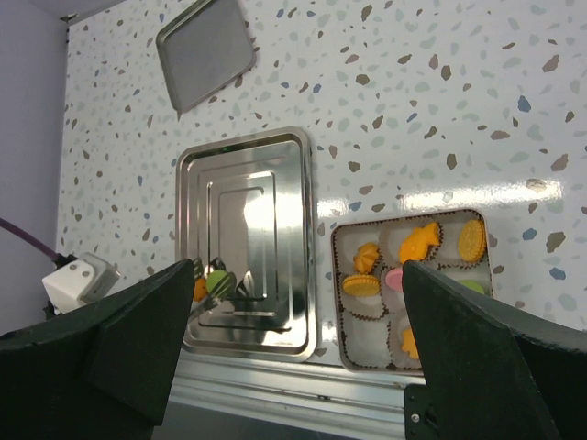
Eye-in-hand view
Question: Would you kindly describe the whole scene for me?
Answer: A speckled, pale surface holds a shiny metal tray, a clear divided tray and a flat grey item near the top. Small colourful pieces sit in both trays, and two dark gripper fingers reach in from the bottom of the view. A white device with a purple cable is at the left.

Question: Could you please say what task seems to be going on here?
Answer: Apparently moving small colourful pieces between trays.

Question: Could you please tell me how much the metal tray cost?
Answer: Sorry, the photo can't show that.

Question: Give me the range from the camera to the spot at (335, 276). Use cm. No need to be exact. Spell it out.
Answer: forty-six centimetres

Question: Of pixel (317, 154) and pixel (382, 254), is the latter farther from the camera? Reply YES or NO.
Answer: NO

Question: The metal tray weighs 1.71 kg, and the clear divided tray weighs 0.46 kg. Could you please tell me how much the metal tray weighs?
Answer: The metal tray weighs 1.71 kg.

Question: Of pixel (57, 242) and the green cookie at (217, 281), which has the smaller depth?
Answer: the green cookie at (217, 281)

